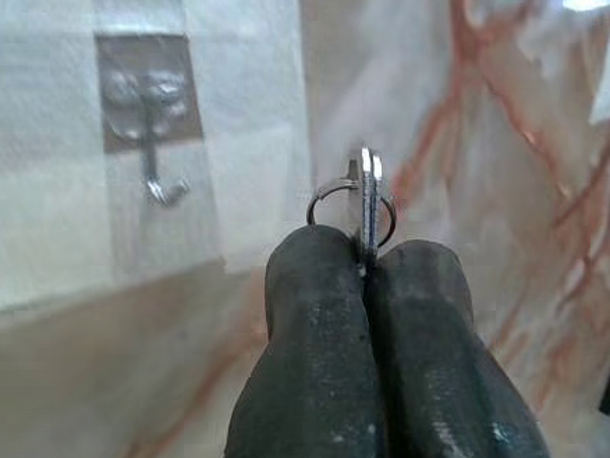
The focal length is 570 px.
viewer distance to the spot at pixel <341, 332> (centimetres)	7
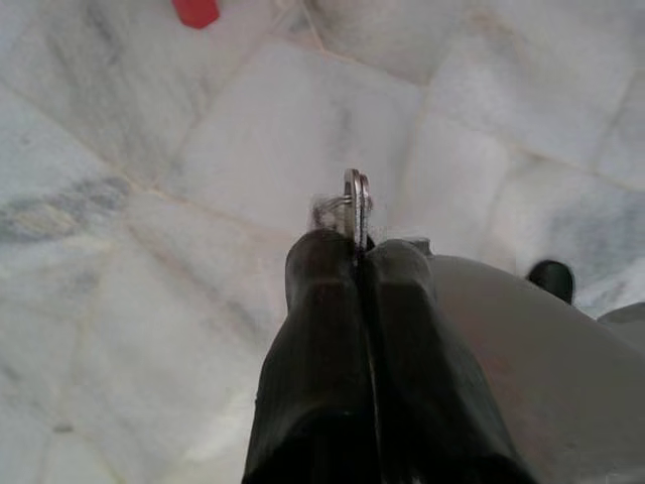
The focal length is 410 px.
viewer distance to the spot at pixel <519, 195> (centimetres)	62
